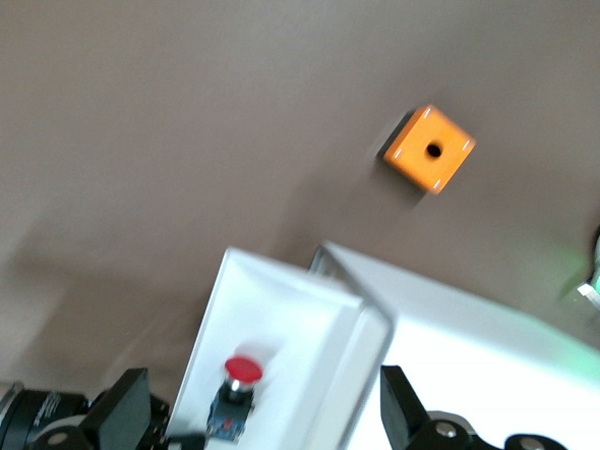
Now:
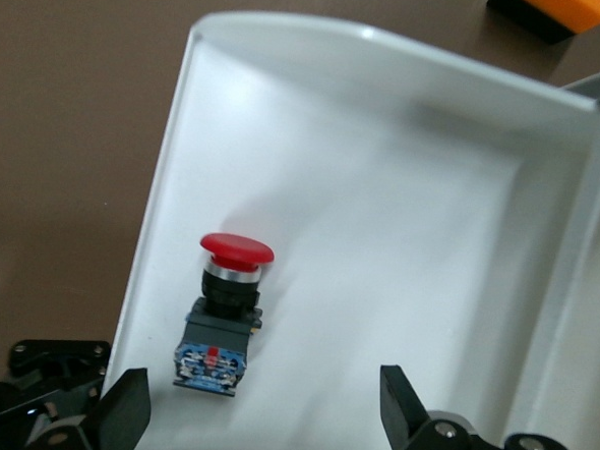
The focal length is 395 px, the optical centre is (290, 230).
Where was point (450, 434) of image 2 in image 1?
on the gripper
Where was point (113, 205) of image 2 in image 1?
[103, 262]
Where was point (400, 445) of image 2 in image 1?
on the gripper
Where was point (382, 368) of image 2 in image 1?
on the gripper
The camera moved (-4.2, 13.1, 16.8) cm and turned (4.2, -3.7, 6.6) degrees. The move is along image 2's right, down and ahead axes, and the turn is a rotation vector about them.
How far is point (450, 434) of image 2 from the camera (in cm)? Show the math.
Match in image 1: it moves with the camera, so can't triangulate
Estimated depth: about 10.1 cm
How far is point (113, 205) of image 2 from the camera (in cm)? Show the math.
Match in image 1: (103, 262)
Lens distortion: small
Corrected for the turn = (103, 262) rotated by (-4.2, 3.7, -6.6) degrees = (138, 310)
Parallax in y = 310 - 205 = 105 px
Pixels from centre = 310 - 230 = 80 px
Depth = (focal length * move down - pixels from centre * move ahead) / parallax = (395 * 13.1 - 80 * 16.8) / 105 = (5174.5 - 1344) / 105 = 3830.5 / 105 = 36.5 cm
